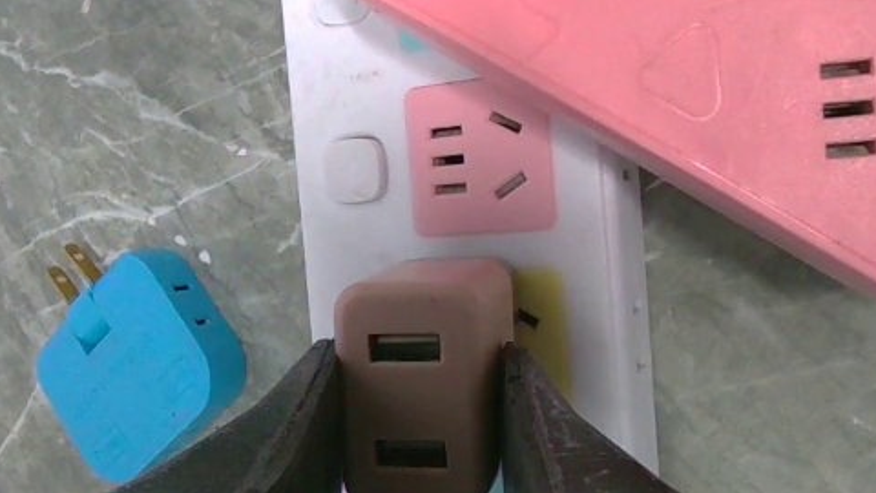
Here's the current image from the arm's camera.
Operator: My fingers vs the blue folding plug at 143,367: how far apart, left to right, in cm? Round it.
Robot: Left: 9 centimeters.
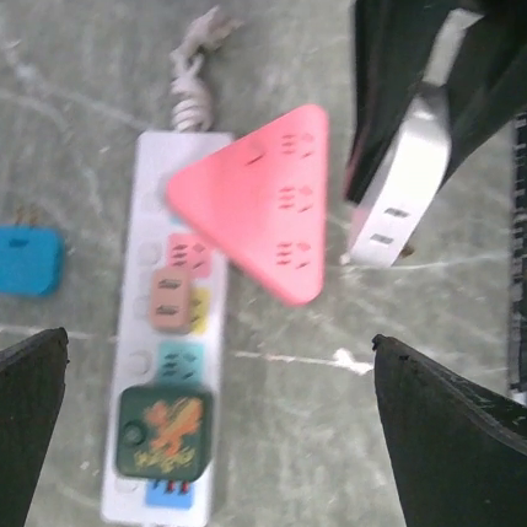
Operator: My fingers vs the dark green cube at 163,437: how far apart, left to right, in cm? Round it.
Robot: Left: 4 centimeters.
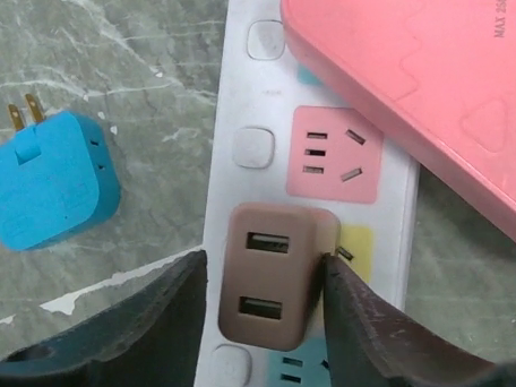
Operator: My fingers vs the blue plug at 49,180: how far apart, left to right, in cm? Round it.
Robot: Left: 11 centimeters.
